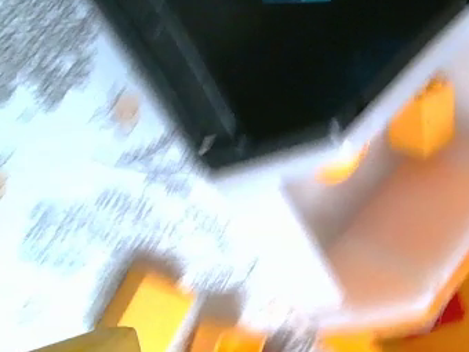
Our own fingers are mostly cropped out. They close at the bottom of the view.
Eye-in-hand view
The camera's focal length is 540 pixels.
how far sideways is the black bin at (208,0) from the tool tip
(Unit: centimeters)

5.0 cm left

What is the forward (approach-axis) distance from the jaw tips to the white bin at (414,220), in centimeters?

19.4 cm

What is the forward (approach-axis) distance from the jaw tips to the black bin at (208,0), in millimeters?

191 mm

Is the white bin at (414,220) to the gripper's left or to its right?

right

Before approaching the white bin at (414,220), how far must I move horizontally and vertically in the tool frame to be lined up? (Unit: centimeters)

5.9 cm right; 10.0 cm down

